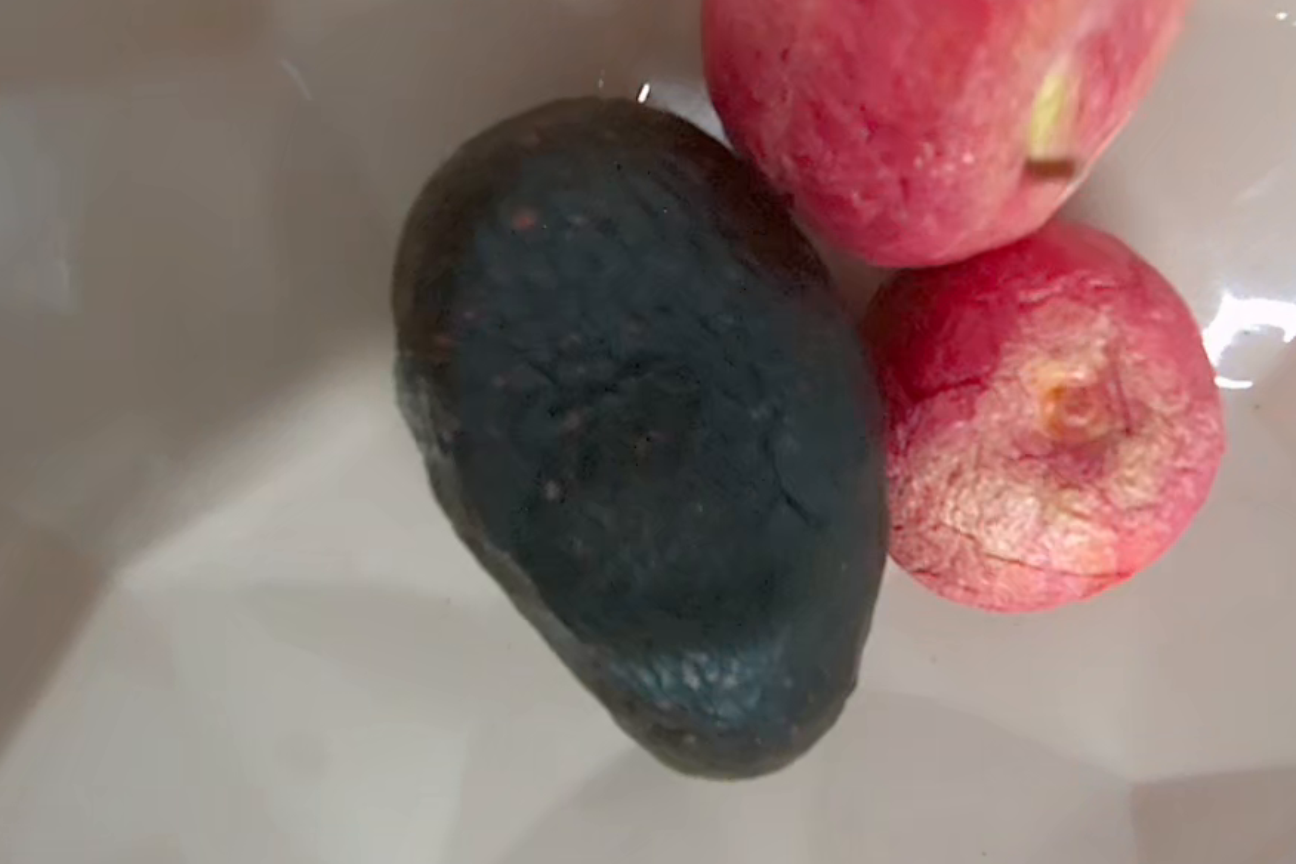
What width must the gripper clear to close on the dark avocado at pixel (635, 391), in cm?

About 5.3cm.

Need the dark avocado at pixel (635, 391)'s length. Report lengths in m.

I'd say 0.081m.

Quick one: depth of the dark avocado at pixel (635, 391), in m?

Close to 0.111m.

